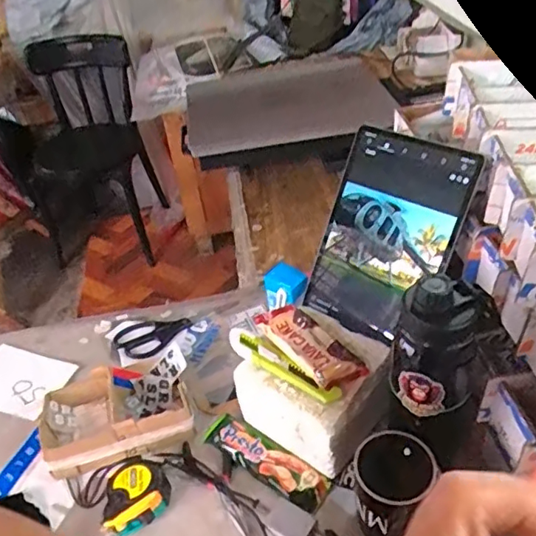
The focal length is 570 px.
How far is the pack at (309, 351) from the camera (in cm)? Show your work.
Opposite edges: (270, 311), (351, 380)
True size parallel to the image plane ≈ 12.3 cm
Apparent size = √((351 − 270)² + (380 − 311)²) = 106 px
Depth = focal length × true size ÷ apparent size = 570 × 12.3 ÷ 106 = 66.1 cm
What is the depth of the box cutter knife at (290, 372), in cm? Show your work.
Opposite edges: (238, 335), (338, 399)
True size parallel to the image plane ≈ 13.5 cm
Apparent size = √((338 − 238)² + (399 − 335)²) = 119 px
Depth = focal length × true size ÷ apparent size = 570 × 13.5 ÷ 119 = 64.7 cm
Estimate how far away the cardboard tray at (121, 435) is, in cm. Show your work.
Opposite edges: (39, 437), (185, 390)
True size parallel to the image plane ≈ 19.7 cm
Apparent size = √((185 − 39)² + (437 − 390)²) = 153 px
Depth = focal length × true size ÷ apparent size = 570 × 19.7 ÷ 153 = 73.4 cm
